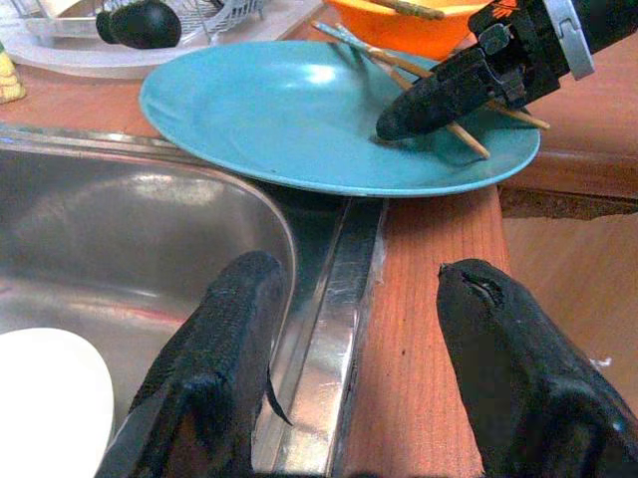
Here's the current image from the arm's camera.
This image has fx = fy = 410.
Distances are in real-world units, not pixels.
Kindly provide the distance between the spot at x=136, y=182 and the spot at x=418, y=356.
214 millimeters.
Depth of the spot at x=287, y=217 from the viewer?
210 millimeters.
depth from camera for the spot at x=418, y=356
152 millimeters.
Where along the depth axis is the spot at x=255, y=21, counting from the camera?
486 millimeters.
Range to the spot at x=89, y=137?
285 millimeters.
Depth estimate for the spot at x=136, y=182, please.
267 millimeters.
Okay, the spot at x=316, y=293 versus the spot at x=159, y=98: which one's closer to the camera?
The spot at x=316, y=293.
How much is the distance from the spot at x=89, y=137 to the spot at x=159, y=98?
89 millimeters.
